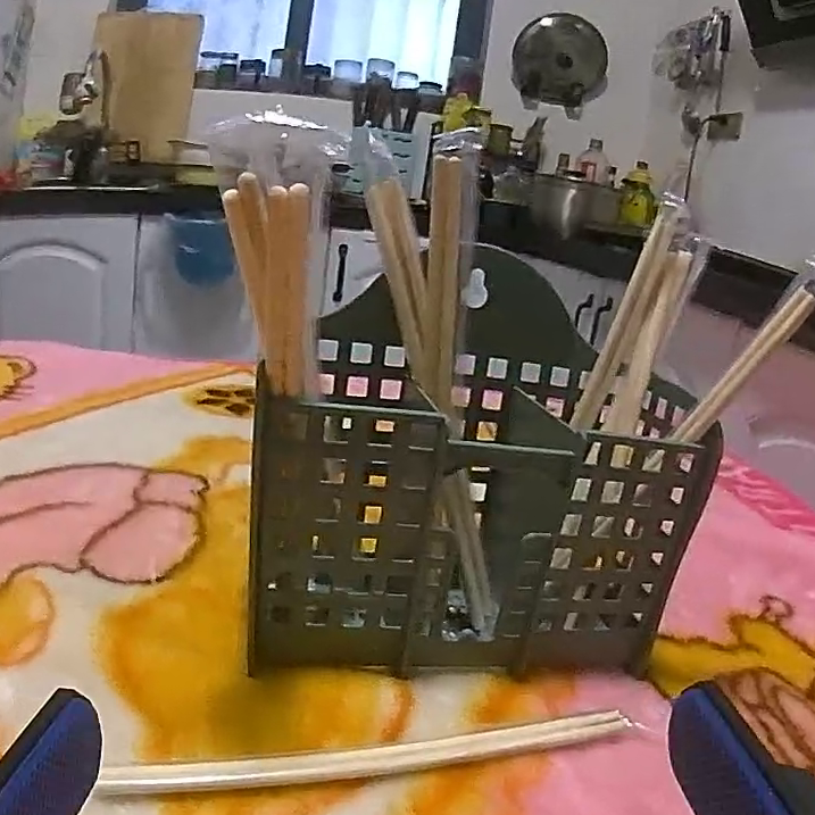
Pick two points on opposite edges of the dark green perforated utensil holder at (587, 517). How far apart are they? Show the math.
Real size ≈ 17.7 cm
Edges: (483, 667), (487, 247)
Size in pixels = √((487 − 483)² + (667 − 247)²) = 420 px
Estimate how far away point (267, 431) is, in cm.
22.4
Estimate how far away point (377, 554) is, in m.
0.250
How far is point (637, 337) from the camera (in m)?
0.299
